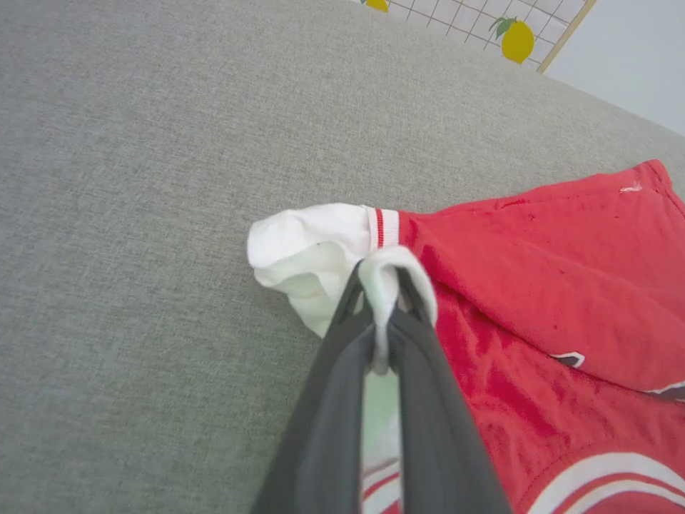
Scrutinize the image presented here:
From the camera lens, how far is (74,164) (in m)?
0.167

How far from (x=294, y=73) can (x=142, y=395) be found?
0.205 m

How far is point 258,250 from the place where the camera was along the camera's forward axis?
0.146m

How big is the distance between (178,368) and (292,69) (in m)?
0.196

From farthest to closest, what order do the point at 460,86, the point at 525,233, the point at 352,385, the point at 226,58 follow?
the point at 460,86 > the point at 226,58 > the point at 525,233 > the point at 352,385

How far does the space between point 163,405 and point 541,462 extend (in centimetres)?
15.9

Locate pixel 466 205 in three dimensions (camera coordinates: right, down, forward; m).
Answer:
(0.074, -0.031, 0.201)

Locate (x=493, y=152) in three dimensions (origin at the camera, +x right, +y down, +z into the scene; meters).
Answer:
(0.109, -0.076, 0.241)

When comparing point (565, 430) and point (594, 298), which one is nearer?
point (565, 430)

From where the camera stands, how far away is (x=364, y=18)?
0.297m

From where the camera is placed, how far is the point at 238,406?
14.0 centimetres

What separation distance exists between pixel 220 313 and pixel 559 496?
164 millimetres

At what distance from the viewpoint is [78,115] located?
0.180 metres

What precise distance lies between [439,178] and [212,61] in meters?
0.162

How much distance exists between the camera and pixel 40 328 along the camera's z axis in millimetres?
137

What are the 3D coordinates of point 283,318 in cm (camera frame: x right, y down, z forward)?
(-2.6, 2.7, 15.6)

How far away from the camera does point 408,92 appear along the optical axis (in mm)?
251

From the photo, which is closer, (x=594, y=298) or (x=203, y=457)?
(x=203, y=457)

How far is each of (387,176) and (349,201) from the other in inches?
1.30

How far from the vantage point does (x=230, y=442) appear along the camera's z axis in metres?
0.135

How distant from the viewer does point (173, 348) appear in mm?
143

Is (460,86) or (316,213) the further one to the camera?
(460,86)

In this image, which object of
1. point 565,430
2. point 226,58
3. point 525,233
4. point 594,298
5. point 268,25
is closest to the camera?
point 565,430
